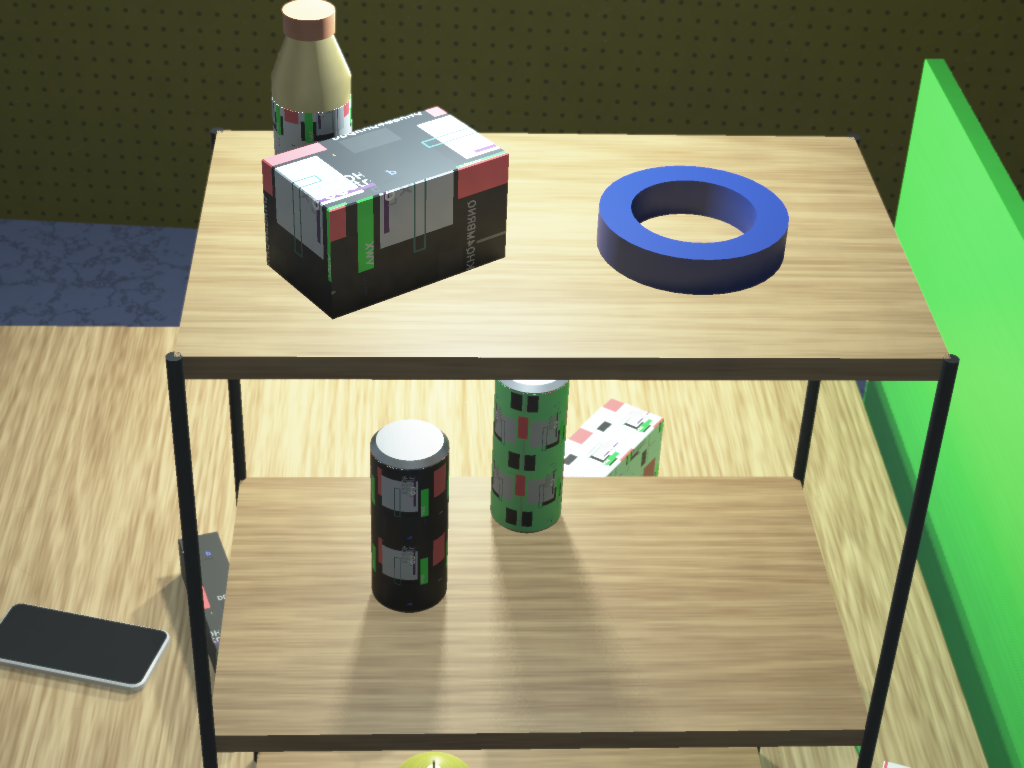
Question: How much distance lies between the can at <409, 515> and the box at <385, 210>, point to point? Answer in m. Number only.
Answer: 0.27

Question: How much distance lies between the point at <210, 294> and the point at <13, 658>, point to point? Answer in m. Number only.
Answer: 0.72

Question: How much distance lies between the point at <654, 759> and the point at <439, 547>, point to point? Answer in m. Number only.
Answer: 0.42

